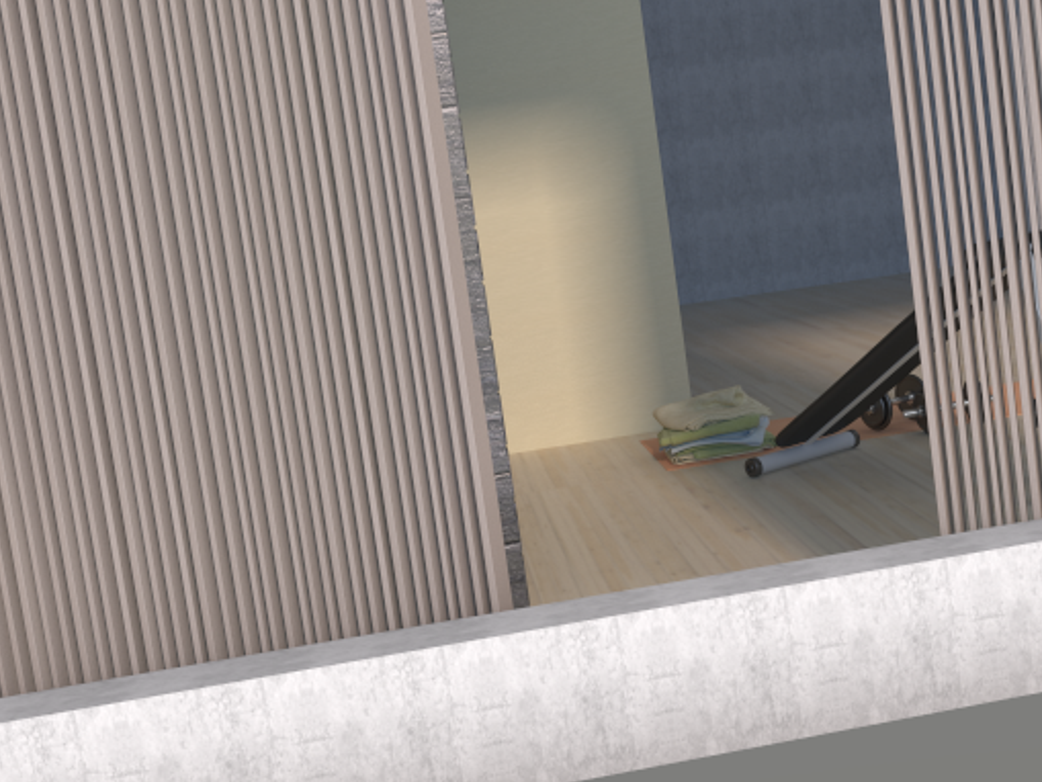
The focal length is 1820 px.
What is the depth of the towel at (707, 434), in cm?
661.2
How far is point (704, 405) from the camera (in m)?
6.57
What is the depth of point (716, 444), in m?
6.61
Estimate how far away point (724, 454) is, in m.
6.64
